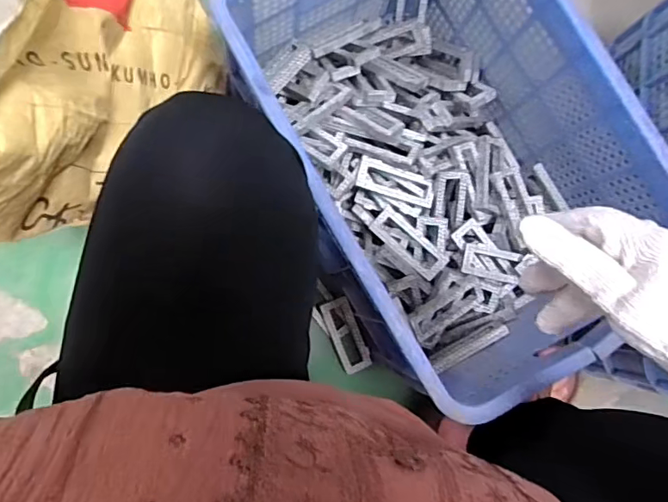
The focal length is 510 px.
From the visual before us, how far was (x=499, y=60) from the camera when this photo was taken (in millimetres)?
689

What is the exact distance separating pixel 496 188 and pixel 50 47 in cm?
56.6

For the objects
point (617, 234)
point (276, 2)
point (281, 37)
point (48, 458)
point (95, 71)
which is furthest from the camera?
point (281, 37)

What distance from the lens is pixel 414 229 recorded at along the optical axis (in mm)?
706

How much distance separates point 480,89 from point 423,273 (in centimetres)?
27.2

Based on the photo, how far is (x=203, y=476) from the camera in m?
0.171

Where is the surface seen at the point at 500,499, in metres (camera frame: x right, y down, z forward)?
(0.070, 0.105, 0.222)

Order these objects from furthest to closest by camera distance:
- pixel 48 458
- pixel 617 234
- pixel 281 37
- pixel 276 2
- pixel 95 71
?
pixel 281 37
pixel 276 2
pixel 95 71
pixel 617 234
pixel 48 458

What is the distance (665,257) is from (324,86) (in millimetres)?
495

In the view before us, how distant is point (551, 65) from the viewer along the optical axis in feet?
1.995

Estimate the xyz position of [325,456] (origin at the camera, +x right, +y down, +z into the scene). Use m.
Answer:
(-0.004, 0.081, 0.201)

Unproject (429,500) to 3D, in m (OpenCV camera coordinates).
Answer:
(0.037, 0.098, 0.205)

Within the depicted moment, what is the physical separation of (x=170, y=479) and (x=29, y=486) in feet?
0.149

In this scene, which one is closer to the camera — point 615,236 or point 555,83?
point 615,236

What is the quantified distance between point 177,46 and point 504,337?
53.7 cm

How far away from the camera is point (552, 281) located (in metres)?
0.377

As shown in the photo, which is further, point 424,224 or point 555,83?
point 424,224

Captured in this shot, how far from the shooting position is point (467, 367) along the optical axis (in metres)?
0.627

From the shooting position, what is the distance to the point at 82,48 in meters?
0.415

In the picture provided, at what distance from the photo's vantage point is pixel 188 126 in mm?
340

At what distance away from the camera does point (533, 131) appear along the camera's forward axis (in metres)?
0.699

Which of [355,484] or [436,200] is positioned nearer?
[355,484]

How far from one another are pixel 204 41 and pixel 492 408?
0.555 m
